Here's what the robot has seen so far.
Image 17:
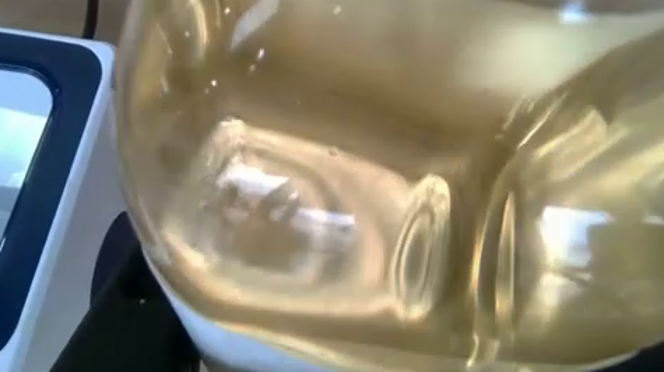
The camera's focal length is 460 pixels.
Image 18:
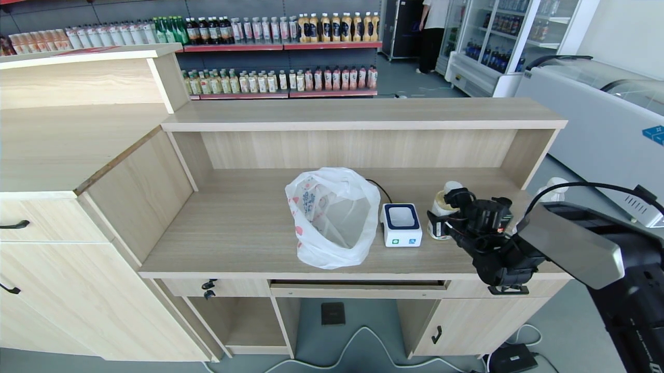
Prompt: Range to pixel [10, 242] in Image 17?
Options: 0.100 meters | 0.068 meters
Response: 0.100 meters

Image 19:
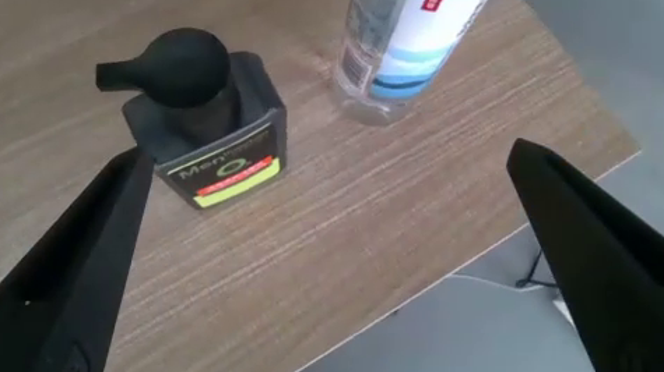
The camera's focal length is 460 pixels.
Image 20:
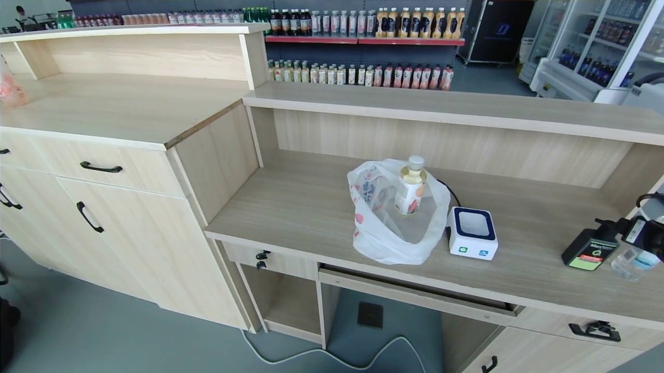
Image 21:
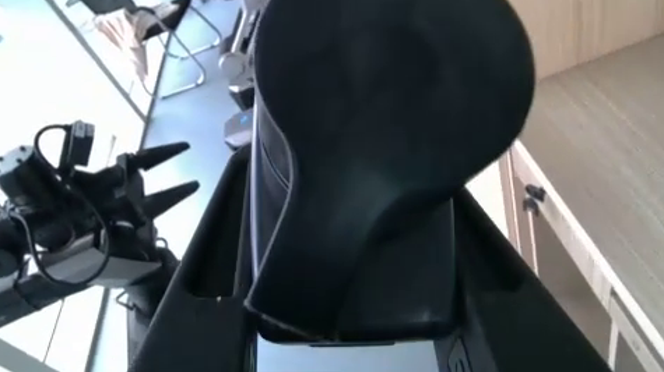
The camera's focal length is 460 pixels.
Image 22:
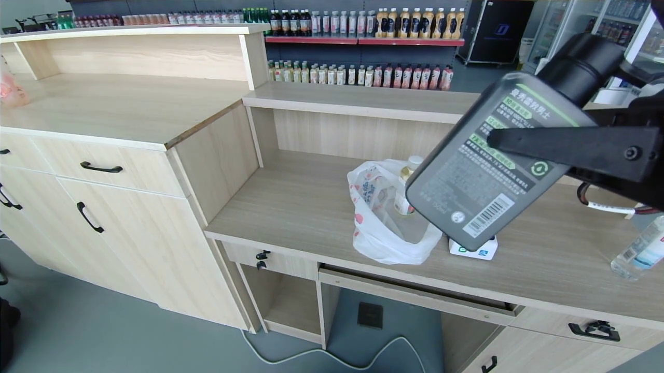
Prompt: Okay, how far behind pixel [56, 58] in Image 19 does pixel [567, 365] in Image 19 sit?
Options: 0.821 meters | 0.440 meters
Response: 0.821 meters

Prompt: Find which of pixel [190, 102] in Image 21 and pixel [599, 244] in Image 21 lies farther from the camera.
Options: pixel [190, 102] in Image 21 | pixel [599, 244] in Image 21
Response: pixel [190, 102] in Image 21

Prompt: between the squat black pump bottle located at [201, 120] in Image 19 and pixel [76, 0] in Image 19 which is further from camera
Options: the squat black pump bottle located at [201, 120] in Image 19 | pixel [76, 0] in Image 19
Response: pixel [76, 0] in Image 19

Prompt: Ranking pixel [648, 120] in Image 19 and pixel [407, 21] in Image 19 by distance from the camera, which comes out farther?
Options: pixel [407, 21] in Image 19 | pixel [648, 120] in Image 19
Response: pixel [648, 120] in Image 19

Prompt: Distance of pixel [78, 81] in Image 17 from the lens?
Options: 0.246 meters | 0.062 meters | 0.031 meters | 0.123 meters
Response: 0.123 meters

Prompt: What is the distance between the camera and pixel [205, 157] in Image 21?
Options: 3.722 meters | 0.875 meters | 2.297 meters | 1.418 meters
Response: 2.297 meters

